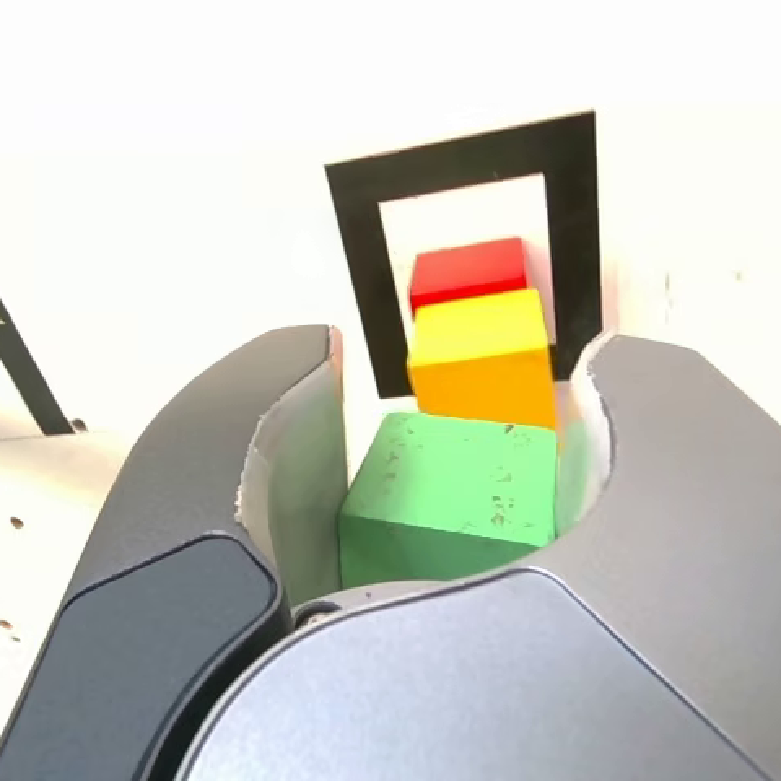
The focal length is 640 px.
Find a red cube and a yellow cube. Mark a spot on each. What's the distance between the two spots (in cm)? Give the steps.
Red cube: at (479, 269), depth ~ 22.4 cm
Yellow cube: at (479, 362), depth ~ 18.3 cm
Gap across the image ~ 3.6 cm
Depth gap = 22.4 - 18.3 = 4.1 cm
Distance = sqrt(gap across the image**2 + depth gap**2) = sqrt(3.6**2 + 4.1**2) = 5.5 cm
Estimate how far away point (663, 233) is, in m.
0.232
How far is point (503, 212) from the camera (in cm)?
23.9
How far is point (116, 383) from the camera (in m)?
0.317
